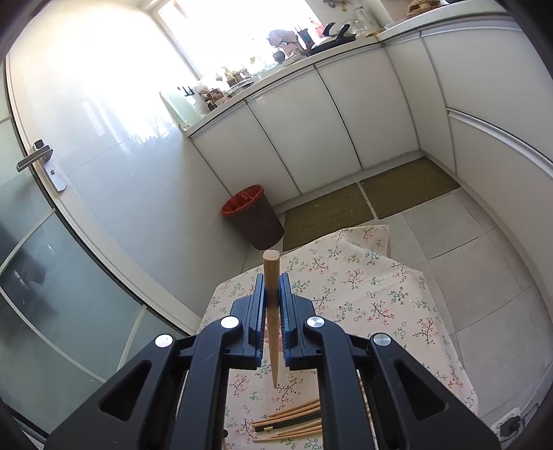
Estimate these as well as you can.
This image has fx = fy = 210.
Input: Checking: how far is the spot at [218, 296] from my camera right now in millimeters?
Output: About 663 millimetres.
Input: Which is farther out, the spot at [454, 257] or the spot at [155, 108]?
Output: The spot at [155, 108].
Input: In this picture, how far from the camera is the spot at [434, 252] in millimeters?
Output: About 621 millimetres.
